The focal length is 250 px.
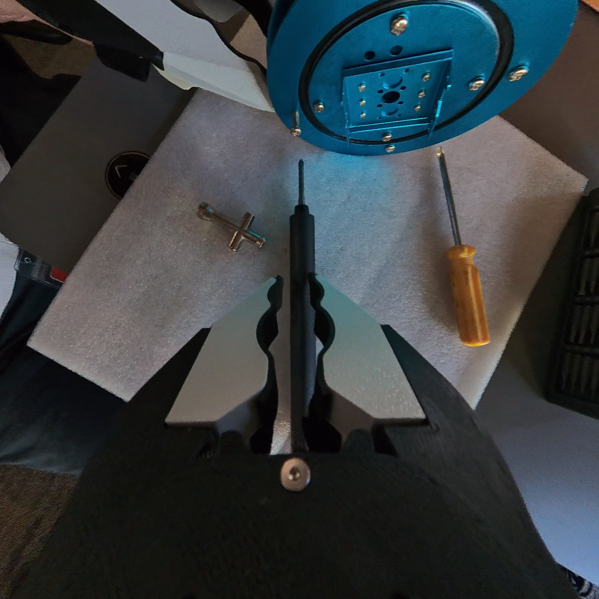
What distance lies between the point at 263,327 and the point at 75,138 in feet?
0.619

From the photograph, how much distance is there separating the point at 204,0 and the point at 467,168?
0.647ft

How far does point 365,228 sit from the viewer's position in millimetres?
179

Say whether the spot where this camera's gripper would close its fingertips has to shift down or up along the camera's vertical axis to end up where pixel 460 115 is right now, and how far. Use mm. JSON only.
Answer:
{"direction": "up", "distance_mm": 86}

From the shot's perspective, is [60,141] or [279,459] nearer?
[279,459]

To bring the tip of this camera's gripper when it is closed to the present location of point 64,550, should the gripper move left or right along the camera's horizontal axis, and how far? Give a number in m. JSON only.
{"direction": "left", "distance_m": 0.039}

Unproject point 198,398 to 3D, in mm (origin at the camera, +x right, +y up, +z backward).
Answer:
(-28, -27, -69)

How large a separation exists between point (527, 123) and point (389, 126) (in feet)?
0.486

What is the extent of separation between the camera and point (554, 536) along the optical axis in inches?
7.39

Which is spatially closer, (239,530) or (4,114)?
(239,530)

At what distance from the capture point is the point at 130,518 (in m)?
0.044

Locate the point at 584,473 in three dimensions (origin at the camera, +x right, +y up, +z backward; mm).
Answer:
(218, -133, -192)

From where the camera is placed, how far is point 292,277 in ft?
0.519

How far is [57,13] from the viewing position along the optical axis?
0.313ft

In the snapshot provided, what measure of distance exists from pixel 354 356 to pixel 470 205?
176 mm

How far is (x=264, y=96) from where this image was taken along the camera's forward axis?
0.134m

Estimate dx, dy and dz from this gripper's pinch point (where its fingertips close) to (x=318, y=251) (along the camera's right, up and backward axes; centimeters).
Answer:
(1.5, 2.0, -2.2)

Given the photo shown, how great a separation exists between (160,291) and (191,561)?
0.151 m

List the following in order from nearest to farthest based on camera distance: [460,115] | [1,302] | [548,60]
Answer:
[548,60] < [460,115] < [1,302]

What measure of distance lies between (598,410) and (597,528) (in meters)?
0.115

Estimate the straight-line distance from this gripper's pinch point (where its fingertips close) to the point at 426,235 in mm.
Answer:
105

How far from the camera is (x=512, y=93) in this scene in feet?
0.394

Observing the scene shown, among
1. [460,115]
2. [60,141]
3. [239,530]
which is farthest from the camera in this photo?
[60,141]

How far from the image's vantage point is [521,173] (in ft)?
0.635

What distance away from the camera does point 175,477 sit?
0.163 feet

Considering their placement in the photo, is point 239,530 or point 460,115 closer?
point 239,530

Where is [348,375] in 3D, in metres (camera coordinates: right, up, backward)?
(0.015, -0.023, -0.076)
